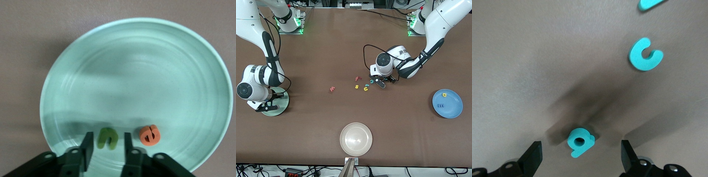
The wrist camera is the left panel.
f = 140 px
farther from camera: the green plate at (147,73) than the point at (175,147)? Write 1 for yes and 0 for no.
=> 0
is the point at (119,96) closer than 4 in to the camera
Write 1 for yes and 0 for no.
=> 0
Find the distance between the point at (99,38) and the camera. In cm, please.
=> 13.0 cm
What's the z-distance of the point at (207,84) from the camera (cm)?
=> 15.4 cm
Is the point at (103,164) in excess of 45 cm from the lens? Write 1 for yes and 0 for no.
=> 0
